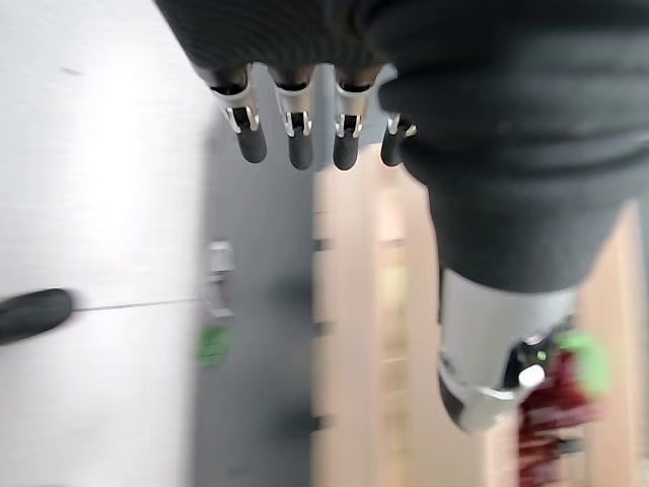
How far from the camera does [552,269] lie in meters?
0.063

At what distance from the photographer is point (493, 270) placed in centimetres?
6.8

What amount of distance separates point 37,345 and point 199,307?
235 millimetres

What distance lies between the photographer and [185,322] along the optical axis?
0.601m

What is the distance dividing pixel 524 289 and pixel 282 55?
0.075m

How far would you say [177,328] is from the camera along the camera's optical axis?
1.944ft

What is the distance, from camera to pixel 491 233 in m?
0.062

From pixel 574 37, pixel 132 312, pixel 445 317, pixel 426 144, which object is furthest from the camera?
pixel 132 312

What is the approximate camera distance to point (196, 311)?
614mm

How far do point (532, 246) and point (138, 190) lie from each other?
2.137ft

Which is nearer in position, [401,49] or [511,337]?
[401,49]

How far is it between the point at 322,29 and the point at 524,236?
0.190 feet

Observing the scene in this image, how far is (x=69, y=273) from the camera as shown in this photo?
1.669 feet

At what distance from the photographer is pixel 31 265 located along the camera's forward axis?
1.567 feet

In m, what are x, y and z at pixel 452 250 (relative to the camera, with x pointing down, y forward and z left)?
(-0.003, 0.071, -0.027)

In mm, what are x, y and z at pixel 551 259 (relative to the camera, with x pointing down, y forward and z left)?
(-1, 62, -42)

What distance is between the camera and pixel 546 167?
0.051 metres

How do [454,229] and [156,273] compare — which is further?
[156,273]

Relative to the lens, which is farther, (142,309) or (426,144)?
(142,309)

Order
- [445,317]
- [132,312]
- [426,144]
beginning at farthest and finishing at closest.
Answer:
[132,312], [445,317], [426,144]

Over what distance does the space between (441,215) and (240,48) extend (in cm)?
5.9

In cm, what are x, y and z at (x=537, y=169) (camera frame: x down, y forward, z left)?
(-1.5, 5.2, -3.3)
